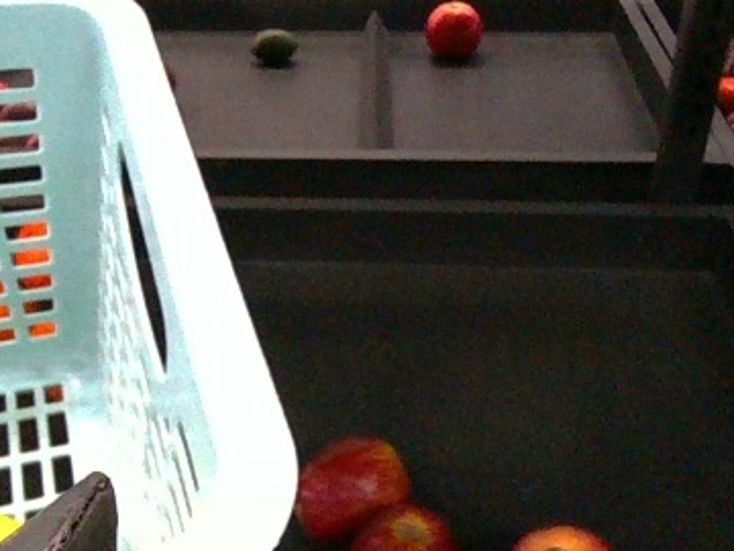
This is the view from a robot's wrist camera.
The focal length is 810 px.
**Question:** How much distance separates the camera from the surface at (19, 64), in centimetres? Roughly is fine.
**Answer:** 33 centimetres

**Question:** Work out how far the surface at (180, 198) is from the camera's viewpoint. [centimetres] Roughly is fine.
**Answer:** 25 centimetres

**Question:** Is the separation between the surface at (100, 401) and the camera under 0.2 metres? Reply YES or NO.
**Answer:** NO

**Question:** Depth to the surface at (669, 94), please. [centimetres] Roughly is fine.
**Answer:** 85 centimetres

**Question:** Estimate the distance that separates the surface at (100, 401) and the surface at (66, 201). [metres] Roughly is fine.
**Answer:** 0.10 metres

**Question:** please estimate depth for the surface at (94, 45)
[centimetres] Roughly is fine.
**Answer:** 34 centimetres

